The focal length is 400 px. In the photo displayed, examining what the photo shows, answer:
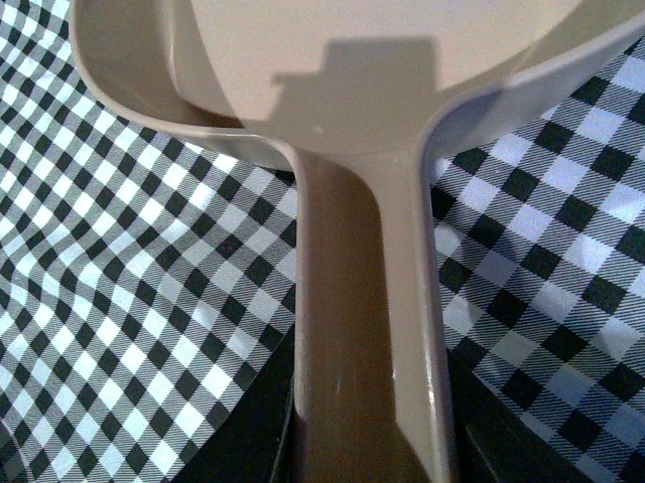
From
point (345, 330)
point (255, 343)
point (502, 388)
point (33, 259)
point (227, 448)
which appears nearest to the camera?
point (227, 448)

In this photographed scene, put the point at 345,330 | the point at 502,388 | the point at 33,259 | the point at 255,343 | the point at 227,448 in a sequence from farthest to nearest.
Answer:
1. the point at 33,259
2. the point at 255,343
3. the point at 502,388
4. the point at 345,330
5. the point at 227,448

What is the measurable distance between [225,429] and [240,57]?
164 millimetres

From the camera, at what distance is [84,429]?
0.19 meters

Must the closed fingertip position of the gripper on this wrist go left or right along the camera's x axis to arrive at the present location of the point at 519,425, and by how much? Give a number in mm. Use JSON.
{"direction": "right", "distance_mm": 27}

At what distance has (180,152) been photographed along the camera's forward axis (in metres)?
0.20

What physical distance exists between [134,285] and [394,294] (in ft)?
0.47

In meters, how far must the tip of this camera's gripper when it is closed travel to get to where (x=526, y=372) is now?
0.07

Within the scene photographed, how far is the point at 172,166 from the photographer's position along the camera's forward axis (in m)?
0.20

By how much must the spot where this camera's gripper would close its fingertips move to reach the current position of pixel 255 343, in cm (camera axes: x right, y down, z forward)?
(-3.6, 1.9, 6.5)

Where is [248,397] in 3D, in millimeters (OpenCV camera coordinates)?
(-13, 27, 73)

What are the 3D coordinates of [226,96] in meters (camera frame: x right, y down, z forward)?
(-0.042, -0.066, 0.176)

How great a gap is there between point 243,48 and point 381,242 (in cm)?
13.5

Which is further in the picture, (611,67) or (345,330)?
(611,67)

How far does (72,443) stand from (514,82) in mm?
231

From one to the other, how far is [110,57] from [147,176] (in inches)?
2.42

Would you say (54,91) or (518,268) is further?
(54,91)

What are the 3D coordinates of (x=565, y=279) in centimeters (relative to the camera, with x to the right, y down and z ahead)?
(8.2, 1.1, 13.4)

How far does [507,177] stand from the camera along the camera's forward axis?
0.482ft

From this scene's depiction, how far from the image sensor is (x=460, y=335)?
0.465 feet

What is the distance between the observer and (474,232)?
0.481 feet

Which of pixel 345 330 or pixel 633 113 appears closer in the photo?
pixel 345 330

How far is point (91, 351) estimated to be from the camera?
0.20m

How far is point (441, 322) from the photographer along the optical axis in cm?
7.5

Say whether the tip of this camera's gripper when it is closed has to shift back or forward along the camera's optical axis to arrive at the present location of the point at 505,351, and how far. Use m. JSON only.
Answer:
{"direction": "forward", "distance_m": 0.035}

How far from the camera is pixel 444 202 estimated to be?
153 millimetres

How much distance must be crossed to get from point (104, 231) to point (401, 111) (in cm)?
15.7
